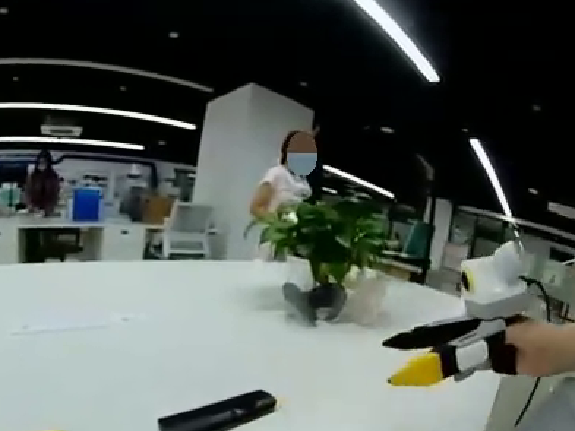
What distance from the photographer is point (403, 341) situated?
31.3cm

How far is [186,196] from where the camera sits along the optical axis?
4.827 meters

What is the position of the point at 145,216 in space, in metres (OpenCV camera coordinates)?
(-1.418, -0.028, 2.902)

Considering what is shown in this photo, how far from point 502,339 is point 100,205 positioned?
120.97 inches

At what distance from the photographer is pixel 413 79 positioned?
279.1 centimetres

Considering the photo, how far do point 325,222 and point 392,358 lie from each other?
37.9cm

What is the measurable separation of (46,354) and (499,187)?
501.2cm

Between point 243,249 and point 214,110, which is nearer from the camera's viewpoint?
point 243,249

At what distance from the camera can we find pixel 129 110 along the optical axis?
3.990 meters

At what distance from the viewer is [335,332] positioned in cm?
65.9

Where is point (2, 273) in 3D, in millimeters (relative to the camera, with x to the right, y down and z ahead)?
(-845, 120, 621)

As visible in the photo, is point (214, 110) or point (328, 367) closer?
point (328, 367)

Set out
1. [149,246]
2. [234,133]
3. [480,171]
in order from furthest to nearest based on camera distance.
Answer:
[480,171]
[234,133]
[149,246]

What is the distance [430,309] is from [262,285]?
2.129 feet

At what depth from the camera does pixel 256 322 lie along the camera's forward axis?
64.4 centimetres

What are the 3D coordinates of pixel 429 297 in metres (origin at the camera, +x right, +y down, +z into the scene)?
(0.657, 0.336, 1.273)

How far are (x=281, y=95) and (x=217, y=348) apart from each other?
3.317m

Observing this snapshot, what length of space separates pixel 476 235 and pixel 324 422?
559.7 cm

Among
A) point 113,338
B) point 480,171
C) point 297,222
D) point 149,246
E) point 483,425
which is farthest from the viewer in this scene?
point 480,171

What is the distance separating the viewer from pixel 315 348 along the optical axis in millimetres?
554

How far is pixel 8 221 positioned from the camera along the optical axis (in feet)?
5.399

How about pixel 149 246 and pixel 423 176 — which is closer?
pixel 423 176

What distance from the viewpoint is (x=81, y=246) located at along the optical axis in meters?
2.607
